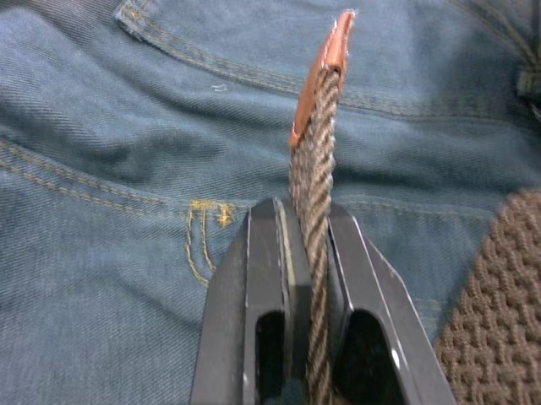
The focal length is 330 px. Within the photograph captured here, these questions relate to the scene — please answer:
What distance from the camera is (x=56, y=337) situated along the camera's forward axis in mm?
98

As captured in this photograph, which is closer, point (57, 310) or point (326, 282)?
point (326, 282)

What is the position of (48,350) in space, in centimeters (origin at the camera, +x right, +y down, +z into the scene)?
(-6.5, 4.4, 9.7)

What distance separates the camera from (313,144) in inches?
2.92

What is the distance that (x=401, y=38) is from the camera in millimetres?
182

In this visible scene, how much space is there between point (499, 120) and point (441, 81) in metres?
0.033

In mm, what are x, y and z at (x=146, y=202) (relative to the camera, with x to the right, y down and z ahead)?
(-46, 0, 123)

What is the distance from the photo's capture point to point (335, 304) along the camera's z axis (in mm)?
60

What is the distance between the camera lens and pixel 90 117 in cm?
12.3

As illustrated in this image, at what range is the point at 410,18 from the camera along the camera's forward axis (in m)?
0.186

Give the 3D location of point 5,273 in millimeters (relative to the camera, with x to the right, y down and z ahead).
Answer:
(-81, 22, 100)

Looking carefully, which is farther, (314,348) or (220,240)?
(220,240)

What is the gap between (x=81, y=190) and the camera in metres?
0.116

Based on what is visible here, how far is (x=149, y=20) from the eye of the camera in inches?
6.30

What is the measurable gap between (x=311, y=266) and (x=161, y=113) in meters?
0.105

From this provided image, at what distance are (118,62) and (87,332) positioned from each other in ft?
0.367

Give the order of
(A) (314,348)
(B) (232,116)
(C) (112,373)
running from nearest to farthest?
(A) (314,348) < (C) (112,373) < (B) (232,116)

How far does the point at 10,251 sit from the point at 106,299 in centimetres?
3.3

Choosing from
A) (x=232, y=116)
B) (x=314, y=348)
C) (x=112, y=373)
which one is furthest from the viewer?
(x=232, y=116)

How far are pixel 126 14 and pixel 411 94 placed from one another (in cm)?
14.2

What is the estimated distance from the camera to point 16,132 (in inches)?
4.43

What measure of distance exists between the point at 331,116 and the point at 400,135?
0.275 ft

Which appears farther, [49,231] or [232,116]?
[232,116]
